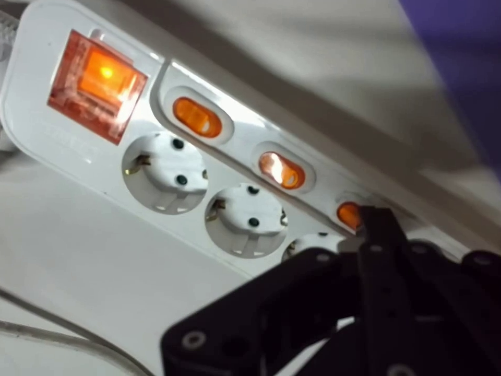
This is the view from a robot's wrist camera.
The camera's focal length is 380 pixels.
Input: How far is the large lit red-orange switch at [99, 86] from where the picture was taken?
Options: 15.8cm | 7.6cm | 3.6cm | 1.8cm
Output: 15.8cm
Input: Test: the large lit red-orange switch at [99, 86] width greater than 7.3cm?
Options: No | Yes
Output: No
